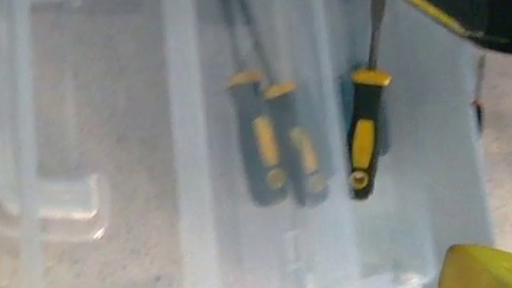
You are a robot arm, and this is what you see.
1. Looking at the image, is the black-and-yellow screwdriver located at (366, 133) situated on the gripper's left or right? Tell me briefly.
Right.
2. Project the fingertip-to-black-and-yellow screwdriver located at (366, 133) vector onto the approach axis: how long is it? (in metres) Tell me briefly.
0.150 meters.
